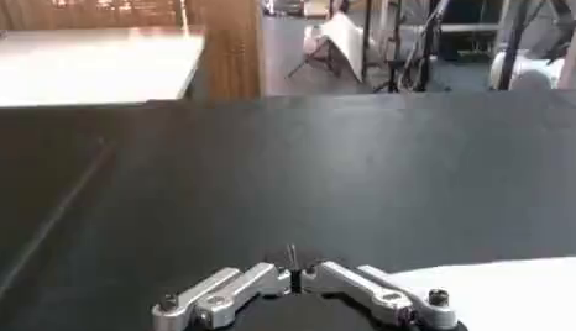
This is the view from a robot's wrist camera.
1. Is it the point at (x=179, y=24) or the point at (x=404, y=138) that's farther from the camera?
the point at (x=179, y=24)
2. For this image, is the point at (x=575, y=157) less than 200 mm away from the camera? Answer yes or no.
no
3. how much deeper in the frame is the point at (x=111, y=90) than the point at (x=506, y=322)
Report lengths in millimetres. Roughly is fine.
355 mm
